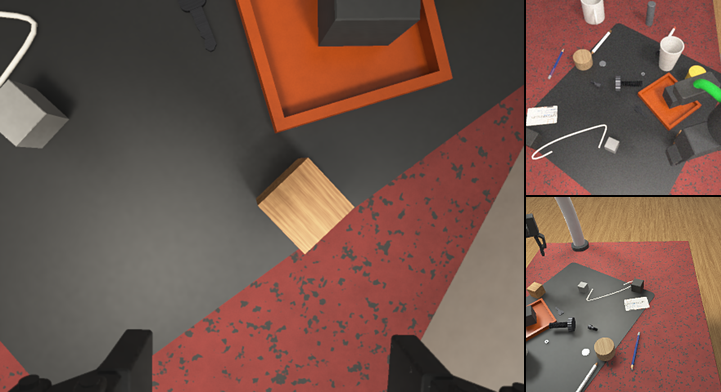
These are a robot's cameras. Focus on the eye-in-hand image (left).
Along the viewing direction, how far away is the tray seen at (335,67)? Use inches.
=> Approx. 10.2 in.
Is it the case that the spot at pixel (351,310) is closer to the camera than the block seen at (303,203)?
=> No.
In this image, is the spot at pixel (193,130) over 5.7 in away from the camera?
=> Yes.
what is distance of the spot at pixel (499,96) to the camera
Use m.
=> Approx. 0.270 m.
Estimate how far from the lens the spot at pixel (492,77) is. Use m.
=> Approx. 0.269 m.
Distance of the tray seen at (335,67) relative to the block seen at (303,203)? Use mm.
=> Approx. 103 mm.
